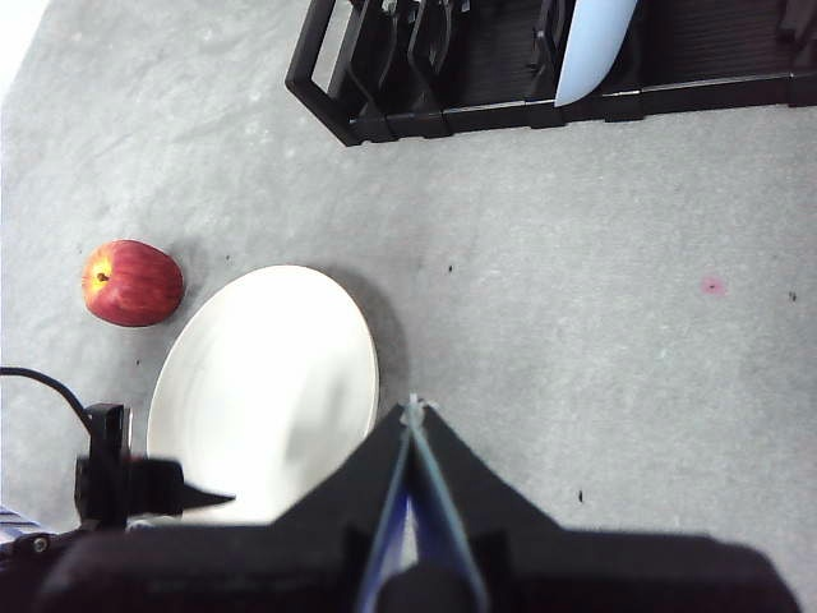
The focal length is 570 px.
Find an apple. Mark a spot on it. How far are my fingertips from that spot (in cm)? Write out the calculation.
Where the fingertips would meet: at (418, 415), depth: about 13.4 cm
Apple: at (132, 282), depth: about 46.2 cm
Forward = object depth - fingertip depth = 46.2 - 13.4 = 32.8 cm
Right of the fingertips: about -22.9 cm
Down from the fingertips: about -4.3 cm
Straight-line distance = sqrt(forward^2 + right^2 + down^2) = sqrt(32.8^2 + (-22.9)^2 + (-4.3)^2) = 40.2 cm
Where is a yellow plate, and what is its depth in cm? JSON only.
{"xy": [262, 385], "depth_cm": 43.3}
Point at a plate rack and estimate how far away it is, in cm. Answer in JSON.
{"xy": [384, 90], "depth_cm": 43.8}
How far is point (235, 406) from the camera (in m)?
0.438
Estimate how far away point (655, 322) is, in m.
0.320
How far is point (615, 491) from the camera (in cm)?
30.2
